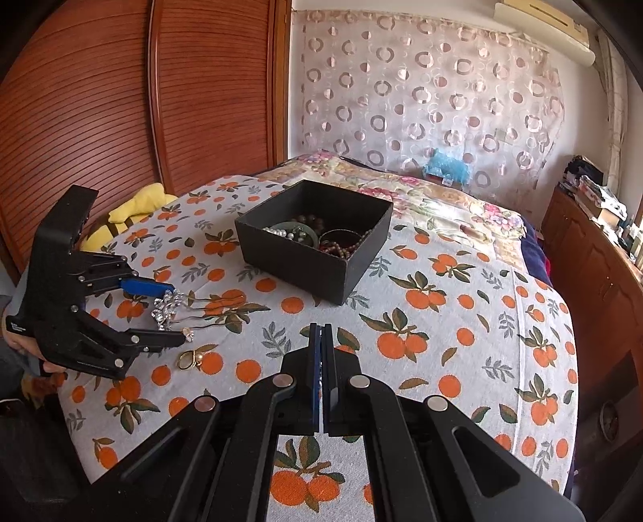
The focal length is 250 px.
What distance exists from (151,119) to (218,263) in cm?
81.9

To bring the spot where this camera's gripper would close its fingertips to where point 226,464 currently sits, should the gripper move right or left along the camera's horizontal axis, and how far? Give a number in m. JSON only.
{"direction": "left", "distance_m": 0.023}

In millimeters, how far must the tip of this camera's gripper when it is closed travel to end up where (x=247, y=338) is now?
99

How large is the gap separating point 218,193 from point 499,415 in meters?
0.52

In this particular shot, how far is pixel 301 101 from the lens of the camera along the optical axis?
75.24 inches

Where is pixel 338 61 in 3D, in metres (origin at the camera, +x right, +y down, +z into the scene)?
(0.155, -1.780, 1.536)

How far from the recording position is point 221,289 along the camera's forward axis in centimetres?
24.5

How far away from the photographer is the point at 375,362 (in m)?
0.19

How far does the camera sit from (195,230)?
0.33 meters

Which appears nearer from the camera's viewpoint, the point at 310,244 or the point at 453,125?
the point at 310,244

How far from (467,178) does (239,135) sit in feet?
5.44

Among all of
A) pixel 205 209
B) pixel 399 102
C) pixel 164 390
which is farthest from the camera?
pixel 399 102

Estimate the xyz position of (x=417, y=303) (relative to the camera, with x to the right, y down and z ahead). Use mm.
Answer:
(98, 33, 234)

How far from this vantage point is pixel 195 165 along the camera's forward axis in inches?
35.96

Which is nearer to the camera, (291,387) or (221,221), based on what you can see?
(291,387)

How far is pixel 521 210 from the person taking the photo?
150.4 cm

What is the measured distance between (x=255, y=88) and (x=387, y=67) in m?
1.18

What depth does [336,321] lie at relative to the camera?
0.715 ft

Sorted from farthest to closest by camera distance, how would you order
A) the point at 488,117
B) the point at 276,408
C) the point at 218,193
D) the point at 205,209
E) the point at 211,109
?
the point at 488,117
the point at 211,109
the point at 218,193
the point at 205,209
the point at 276,408

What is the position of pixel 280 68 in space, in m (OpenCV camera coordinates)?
(-0.350, -1.793, 1.622)

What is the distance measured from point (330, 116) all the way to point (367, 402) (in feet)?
7.64

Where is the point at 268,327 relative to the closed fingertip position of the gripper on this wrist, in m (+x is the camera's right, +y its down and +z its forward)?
(-0.047, 0.014, 0.083)

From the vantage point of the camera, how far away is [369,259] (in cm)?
25.8

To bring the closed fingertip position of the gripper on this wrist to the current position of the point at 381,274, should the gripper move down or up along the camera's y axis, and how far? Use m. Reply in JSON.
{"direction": "up", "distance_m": 0.032}

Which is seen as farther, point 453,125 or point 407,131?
point 407,131

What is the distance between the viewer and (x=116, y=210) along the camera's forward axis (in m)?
0.50

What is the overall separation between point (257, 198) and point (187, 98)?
30.59 inches
